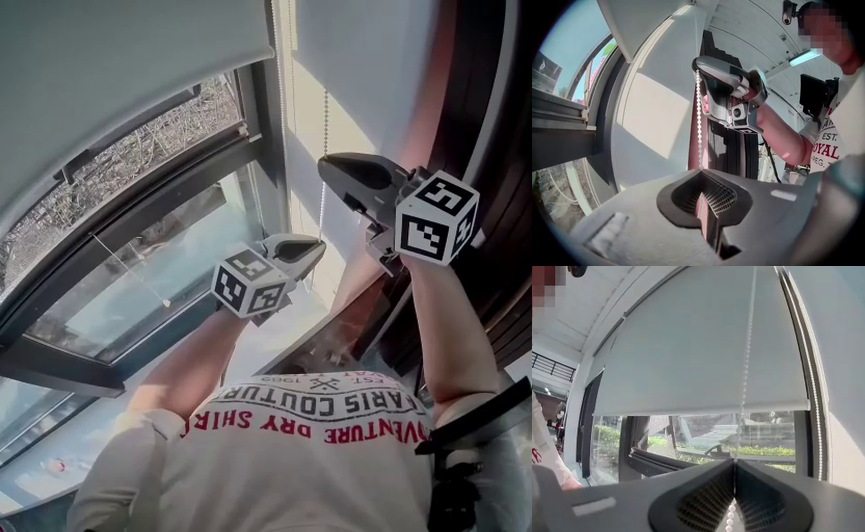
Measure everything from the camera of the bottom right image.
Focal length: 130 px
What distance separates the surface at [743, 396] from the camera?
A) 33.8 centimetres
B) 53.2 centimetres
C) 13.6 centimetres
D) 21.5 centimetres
A) 33.8 centimetres
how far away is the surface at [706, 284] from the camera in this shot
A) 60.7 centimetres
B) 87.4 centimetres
A) 60.7 centimetres
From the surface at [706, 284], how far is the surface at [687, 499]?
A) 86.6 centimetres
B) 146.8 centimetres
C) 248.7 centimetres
A) 86.6 centimetres
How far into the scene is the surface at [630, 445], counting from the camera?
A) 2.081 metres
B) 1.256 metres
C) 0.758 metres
C) 0.758 metres
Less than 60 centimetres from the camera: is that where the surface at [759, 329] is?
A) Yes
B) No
A) Yes
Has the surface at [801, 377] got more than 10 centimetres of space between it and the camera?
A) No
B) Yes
B) Yes
